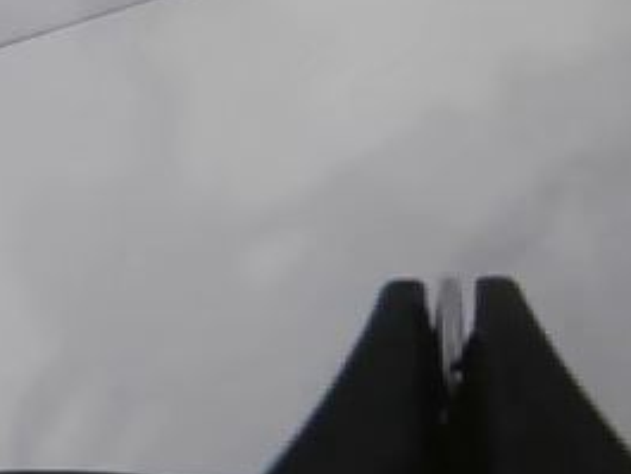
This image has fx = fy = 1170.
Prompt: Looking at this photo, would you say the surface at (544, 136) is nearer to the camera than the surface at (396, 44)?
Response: yes

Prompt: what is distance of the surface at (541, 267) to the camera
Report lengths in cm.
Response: approximately 35.6 centimeters

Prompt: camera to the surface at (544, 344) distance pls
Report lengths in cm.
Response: approximately 10.2 centimeters

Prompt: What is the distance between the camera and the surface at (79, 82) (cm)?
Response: approximately 54.5 centimeters

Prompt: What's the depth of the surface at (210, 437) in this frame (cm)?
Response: approximately 40.7 centimeters

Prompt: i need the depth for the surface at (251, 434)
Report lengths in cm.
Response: approximately 39.7 centimeters

